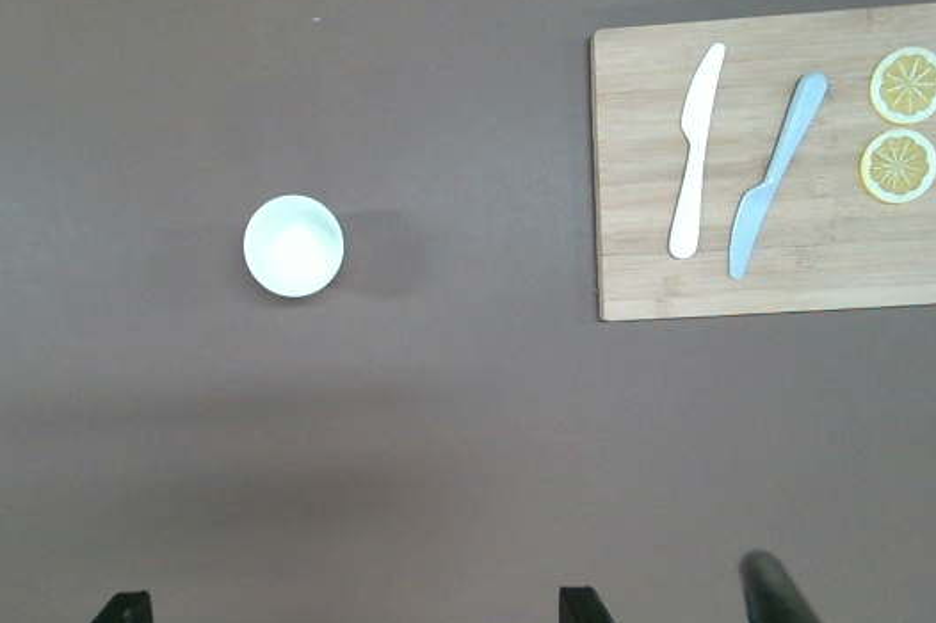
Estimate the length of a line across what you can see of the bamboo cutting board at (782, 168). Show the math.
Physical size ≈ 23.7 cm
Endpoints: (775, 17), (790, 310)
Size in pixels = √((790 - 775)² + (310 - 17)²) = 293 px
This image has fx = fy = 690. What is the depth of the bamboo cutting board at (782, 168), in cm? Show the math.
Distance = focal length × physical size / size in pixels = 690 × 23.7 / 293 = 55.8 cm
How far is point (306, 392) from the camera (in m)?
0.612
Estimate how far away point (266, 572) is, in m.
0.628
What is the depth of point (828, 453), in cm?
58.8
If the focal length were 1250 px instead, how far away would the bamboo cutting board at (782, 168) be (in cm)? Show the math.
Distance = focal length × physical size / size in pixels = 1250 × 23.7 / 293 = 101.1 cm
